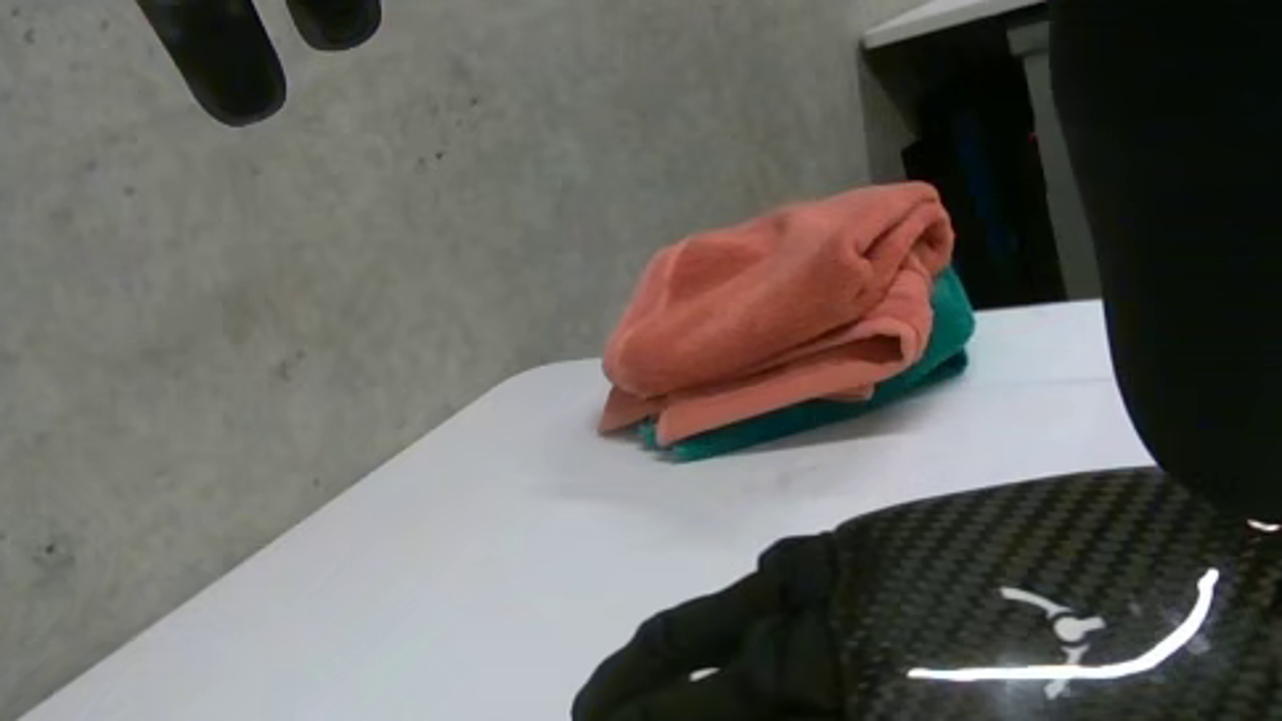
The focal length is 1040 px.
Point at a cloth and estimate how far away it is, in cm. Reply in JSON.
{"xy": [790, 306], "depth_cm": 59.1}
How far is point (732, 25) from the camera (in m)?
1.359
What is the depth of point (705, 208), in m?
1.272
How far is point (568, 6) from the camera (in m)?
1.082
